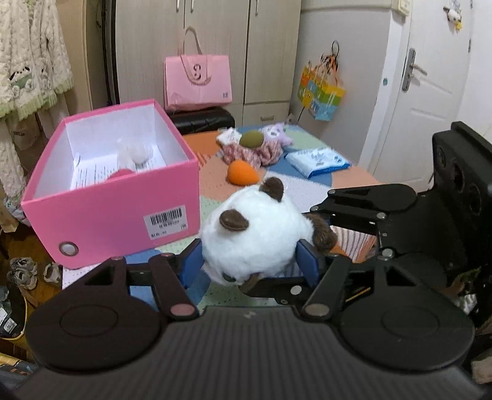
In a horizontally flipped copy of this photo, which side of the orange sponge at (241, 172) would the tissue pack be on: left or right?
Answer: left
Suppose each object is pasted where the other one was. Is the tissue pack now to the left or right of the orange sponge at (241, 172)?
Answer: left
